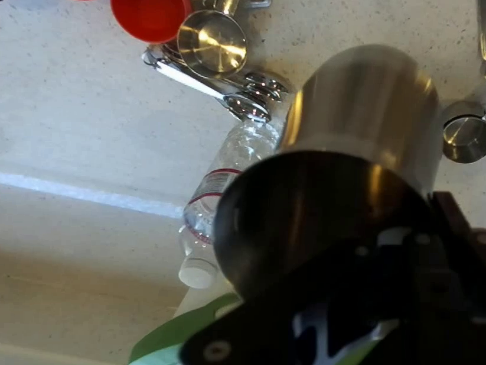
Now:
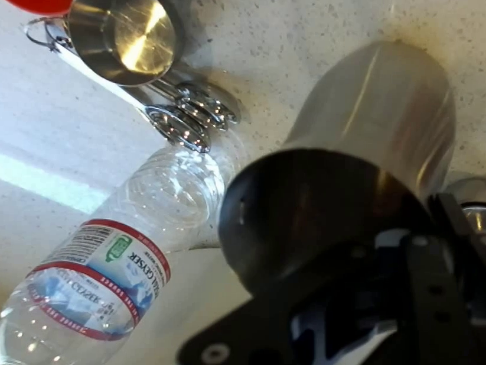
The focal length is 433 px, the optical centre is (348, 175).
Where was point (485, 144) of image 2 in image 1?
[460, 75]
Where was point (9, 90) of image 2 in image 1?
[118, 105]
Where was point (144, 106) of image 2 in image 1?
[222, 95]
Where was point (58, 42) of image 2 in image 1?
[159, 62]
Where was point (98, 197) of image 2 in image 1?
[187, 177]
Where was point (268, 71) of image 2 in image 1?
[305, 54]
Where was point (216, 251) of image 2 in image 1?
hidden
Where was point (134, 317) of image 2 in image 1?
hidden
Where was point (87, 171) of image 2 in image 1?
[178, 157]
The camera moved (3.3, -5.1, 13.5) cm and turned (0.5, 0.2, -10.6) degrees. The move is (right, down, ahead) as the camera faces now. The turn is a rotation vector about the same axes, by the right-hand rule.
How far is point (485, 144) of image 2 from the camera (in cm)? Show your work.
Same point in image 1: (460, 75)
Lens distortion: small
Without the rotation = (460, 75) rotated by (-0.5, -0.2, 10.6) degrees = (474, 101)
Shift in y = 101 - 144 = -43 px
Pixels from centre = 101 - 175 = -74 px
Depth = (focal length · move down - pixels from centre · move ahead) / shift = (433 · (-5.1) - (-74) · 13.5) / (-43) = (-2208.3 - (-999)) / (-43) = -1209.3 / (-43) = 28.1 cm
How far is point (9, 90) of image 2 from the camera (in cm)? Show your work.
Same point in image 1: (118, 105)
Lens distortion: small
Without the rotation = (118, 105) rotated by (-0.5, -0.2, 10.6) degrees = (133, 68)
Shift in x = 133 - 9 = 124 px
Pixels from centre = 133 - 348 = -215 px
Depth = (focal length · move right - pixels from centre · move ahead) / shift = (433 · 3.3 - (-215) · 13.5) / 124 = (1428.9 - (-2902.5)) / 124 = 4331.4 / 124 = 34.9 cm
